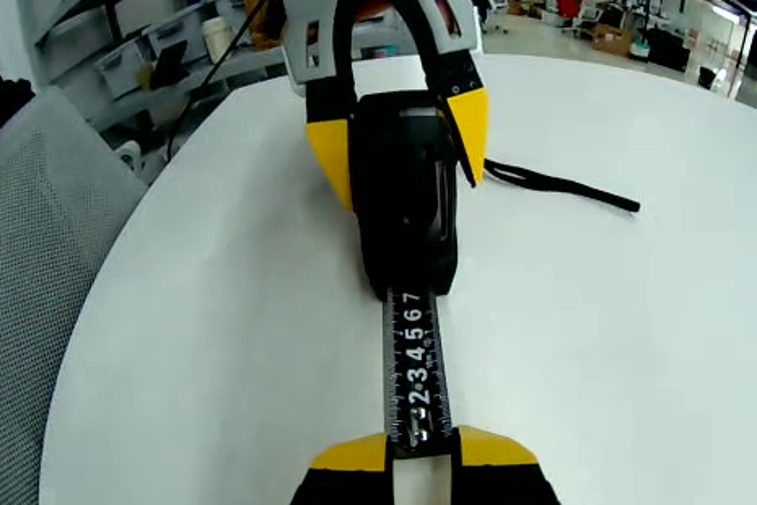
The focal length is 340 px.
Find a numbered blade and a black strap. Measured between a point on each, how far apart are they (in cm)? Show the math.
Numbered blade: at (419, 429), depth ≈ 11.9 cm
Black strap: at (507, 173), depth ≈ 23.6 cm
Offset in the image plane ≈ 14.2 cm
Depth offset = 23.6 − 11.9 = 11.7 cm
Distance = √(offset in the image plane² + depth offset²) = √(14.2² + 11.7²) = 18.4 cm
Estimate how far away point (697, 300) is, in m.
0.160
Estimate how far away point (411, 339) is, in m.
0.143
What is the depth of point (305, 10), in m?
0.127
